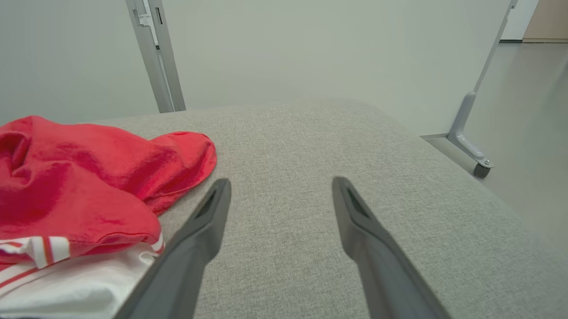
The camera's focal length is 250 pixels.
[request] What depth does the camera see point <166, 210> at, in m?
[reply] Somewhere near 0.229 m.
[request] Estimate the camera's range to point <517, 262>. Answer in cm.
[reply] The camera is 21.6 cm from point <517, 262>.
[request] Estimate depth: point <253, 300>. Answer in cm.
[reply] 17.4 cm or so.
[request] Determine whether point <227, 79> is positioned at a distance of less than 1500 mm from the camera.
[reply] Yes.
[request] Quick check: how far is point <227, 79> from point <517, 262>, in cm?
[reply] approx 69.6 cm
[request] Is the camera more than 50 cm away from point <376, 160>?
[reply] No.
